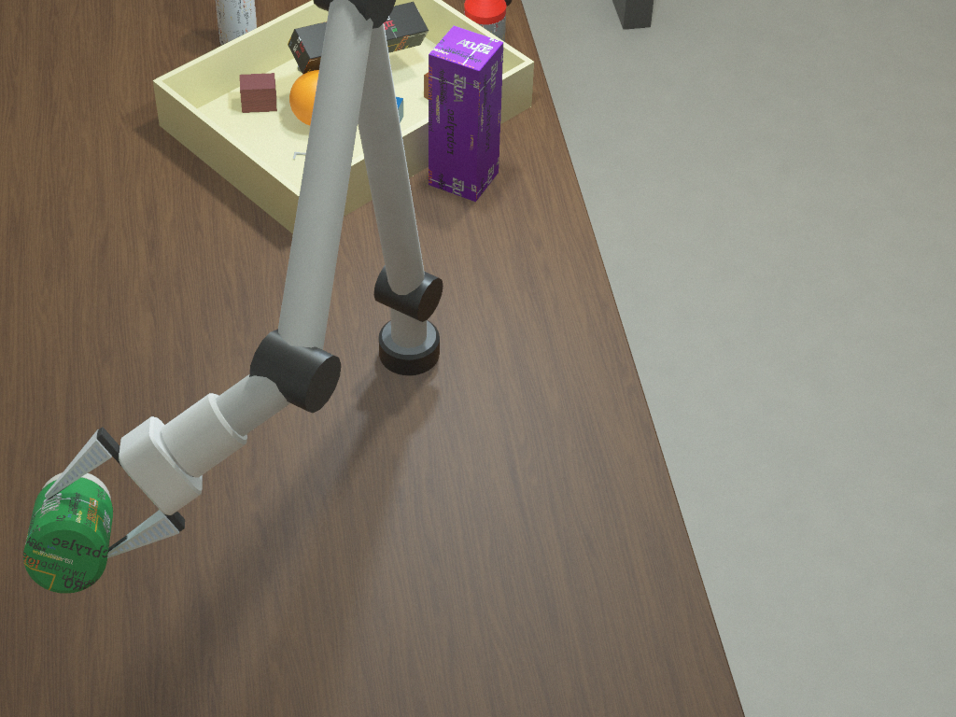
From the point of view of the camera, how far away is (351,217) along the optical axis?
217.3 centimetres

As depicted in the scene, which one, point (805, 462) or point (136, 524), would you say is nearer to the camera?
point (136, 524)

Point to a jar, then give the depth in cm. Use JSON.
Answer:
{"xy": [69, 536], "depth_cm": 144.5}

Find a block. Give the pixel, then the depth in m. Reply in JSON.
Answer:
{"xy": [258, 92], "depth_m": 2.282}

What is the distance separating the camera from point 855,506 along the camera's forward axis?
114.69 inches

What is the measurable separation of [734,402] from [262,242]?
1.198 m

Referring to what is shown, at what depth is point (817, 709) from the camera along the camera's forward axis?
2.642 meters

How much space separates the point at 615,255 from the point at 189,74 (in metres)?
1.250

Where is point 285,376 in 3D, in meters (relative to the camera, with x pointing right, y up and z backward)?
(-0.163, -0.015, -1.454)

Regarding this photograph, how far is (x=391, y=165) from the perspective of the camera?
5.668 feet

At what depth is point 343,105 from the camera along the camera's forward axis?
1.511 metres

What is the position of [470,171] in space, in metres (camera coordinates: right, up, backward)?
(-0.010, 0.236, -2.165)

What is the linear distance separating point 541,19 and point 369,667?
2.373 metres

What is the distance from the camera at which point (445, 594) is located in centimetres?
178.6

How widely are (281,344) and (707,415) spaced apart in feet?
5.525

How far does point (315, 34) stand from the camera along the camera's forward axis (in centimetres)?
224.3

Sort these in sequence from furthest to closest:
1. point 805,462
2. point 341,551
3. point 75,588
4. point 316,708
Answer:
point 805,462, point 341,551, point 316,708, point 75,588

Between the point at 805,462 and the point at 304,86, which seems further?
the point at 805,462

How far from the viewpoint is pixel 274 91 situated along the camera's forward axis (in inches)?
89.93
